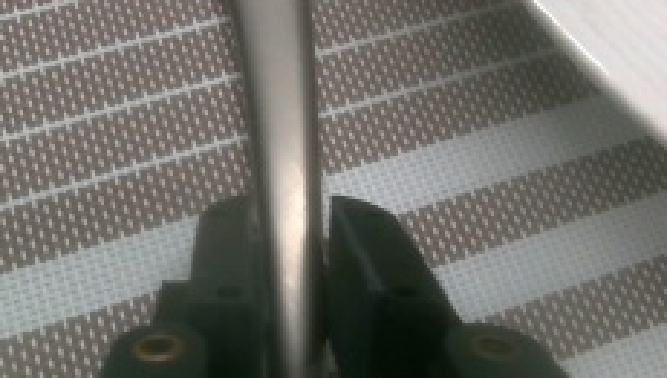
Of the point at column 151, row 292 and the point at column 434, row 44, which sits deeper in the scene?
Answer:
point at column 434, row 44
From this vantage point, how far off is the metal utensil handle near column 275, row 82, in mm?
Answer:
108
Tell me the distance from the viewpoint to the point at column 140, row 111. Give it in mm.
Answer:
116
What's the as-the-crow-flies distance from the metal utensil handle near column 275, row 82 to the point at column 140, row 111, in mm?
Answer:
28
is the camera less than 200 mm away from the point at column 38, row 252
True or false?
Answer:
true
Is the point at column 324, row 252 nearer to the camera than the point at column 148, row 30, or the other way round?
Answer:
point at column 324, row 252
